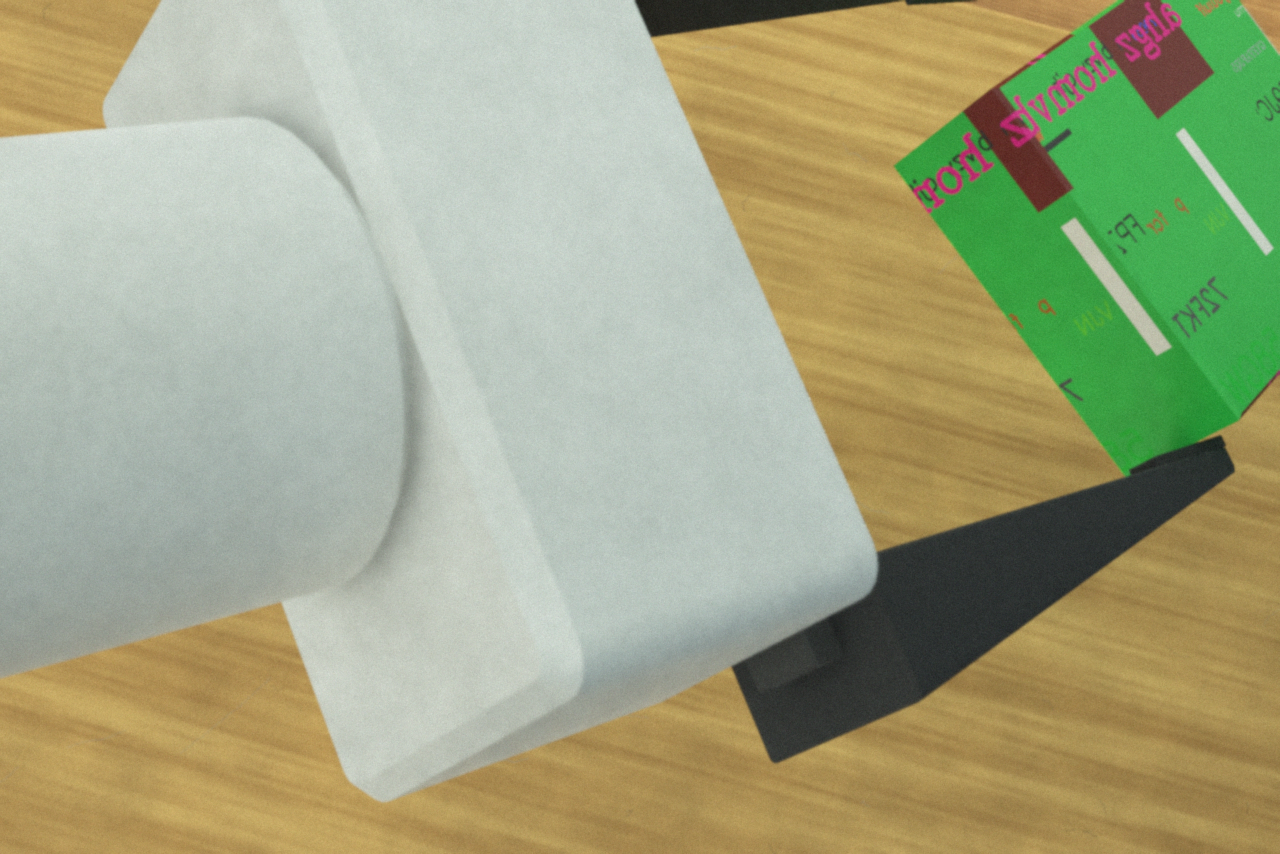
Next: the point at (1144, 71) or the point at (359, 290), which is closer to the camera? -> the point at (359, 290)
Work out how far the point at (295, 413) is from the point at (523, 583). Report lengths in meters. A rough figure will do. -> 0.03 m
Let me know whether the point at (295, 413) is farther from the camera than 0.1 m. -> yes
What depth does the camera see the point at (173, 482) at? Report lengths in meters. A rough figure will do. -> 0.19 m
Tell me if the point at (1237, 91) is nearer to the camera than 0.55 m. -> yes
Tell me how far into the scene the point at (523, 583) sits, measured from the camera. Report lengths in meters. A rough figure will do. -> 0.20 m
